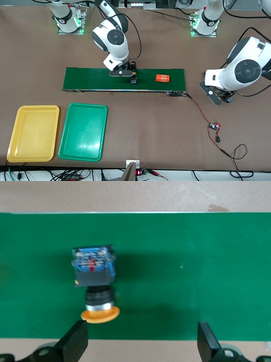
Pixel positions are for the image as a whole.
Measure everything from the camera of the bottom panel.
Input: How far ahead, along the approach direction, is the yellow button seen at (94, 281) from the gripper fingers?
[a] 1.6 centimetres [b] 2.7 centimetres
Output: b
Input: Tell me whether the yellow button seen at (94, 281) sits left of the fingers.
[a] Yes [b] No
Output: a
